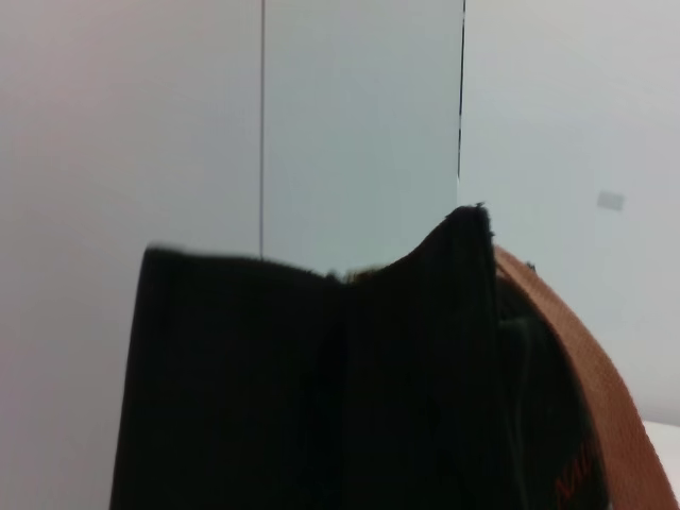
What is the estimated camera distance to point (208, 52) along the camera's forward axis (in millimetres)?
544

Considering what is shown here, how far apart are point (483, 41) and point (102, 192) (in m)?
0.627

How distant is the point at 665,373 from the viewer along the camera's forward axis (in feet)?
2.630

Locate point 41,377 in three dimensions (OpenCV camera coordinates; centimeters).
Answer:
(-20.5, 8.4, 46.1)

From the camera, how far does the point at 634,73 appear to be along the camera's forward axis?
0.808 metres

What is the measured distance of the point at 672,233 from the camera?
0.792 meters

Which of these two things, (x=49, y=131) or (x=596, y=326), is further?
(x=596, y=326)

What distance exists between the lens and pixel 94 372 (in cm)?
49.0

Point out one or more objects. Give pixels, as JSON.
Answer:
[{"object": "bag", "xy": [320, 394]}]

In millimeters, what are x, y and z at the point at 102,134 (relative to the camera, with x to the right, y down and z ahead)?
(-169, -91, 478)

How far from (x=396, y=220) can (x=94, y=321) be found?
43.2cm

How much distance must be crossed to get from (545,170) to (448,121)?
147 millimetres

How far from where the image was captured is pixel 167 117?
0.518 meters

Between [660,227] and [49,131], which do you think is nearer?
[49,131]

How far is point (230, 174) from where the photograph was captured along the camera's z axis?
1.899 feet

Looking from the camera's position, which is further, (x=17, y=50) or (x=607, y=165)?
(x=607, y=165)

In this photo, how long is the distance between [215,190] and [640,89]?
1.827 ft

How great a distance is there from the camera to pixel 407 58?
806 mm
